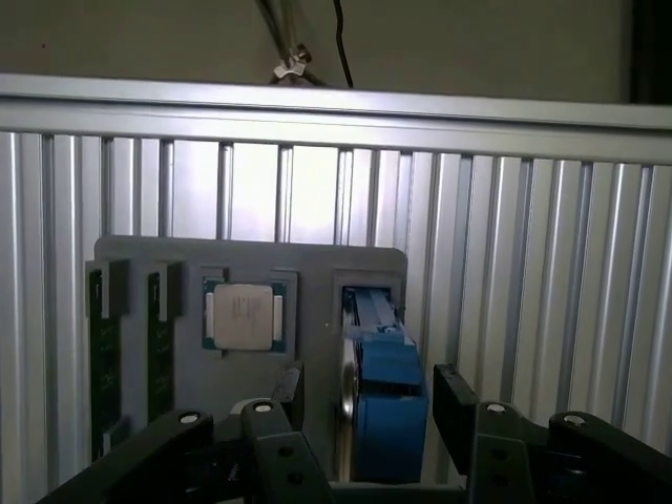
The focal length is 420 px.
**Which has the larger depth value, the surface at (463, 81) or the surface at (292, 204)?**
the surface at (463, 81)

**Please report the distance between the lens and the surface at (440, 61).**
around 1.016 metres

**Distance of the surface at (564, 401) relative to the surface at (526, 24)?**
around 1.035 metres

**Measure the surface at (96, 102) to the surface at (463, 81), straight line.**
around 0.948 metres

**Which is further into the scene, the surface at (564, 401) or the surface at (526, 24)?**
the surface at (526, 24)

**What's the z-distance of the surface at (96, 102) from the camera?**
around 0.269 metres

